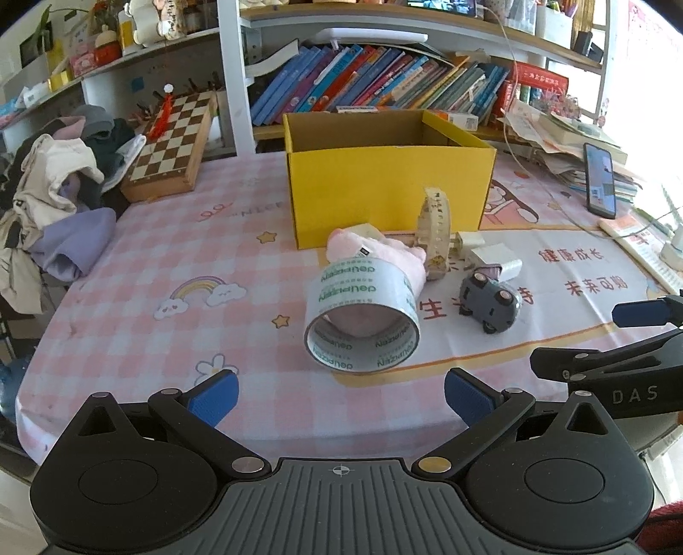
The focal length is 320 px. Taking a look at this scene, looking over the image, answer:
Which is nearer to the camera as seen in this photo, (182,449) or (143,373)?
(182,449)

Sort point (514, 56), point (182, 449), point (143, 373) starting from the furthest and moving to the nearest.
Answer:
point (514, 56)
point (143, 373)
point (182, 449)

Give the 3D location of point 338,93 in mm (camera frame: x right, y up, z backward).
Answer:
(-9, 453, -618)

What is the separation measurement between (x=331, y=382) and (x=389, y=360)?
48mm

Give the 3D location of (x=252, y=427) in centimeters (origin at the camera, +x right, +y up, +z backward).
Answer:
(-6.5, -9.7, -21.1)

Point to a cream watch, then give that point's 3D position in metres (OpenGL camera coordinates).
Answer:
(436, 231), at (0.084, 0.057, -0.275)

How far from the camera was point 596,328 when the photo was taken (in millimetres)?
265

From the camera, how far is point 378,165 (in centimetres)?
30.4

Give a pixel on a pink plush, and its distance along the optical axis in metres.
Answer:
(384,252), 0.236 metres

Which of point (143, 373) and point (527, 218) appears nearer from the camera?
point (143, 373)

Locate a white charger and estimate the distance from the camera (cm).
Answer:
(495, 261), 30.4 cm

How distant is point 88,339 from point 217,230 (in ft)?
0.724

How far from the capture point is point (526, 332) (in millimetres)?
268

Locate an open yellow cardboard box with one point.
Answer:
(389,188)

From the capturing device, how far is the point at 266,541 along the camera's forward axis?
0.039m

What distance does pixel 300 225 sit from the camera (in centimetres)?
34.0

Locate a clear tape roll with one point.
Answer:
[363,318]

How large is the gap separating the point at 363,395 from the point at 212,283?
7.93 inches

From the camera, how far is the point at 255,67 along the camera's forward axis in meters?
0.518

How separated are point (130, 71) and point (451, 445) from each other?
1.114 meters

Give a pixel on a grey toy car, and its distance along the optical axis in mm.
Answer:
(491, 301), 257 mm

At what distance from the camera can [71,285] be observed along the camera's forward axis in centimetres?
32.7

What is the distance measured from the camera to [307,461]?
61 mm
